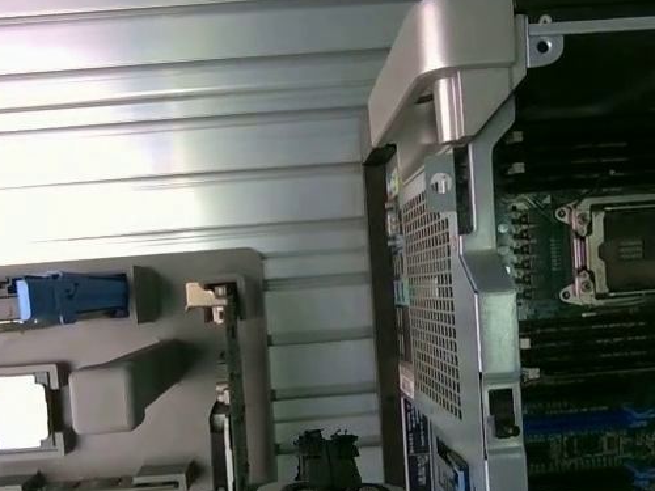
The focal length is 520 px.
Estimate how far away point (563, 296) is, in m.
0.354
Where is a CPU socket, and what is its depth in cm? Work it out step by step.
Position in the image: (632, 240)
Opposite edges: (627, 197), (632, 303)
Span in the image = sqrt((632 - 627)^2 + (303 - 197)^2) = 106 px
Physical span: about 7.3 cm
Distance = focal length * physical span / span in the image = 520 * 7.3 / 106 = 35.8 cm
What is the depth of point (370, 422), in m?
0.373
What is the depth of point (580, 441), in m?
0.359
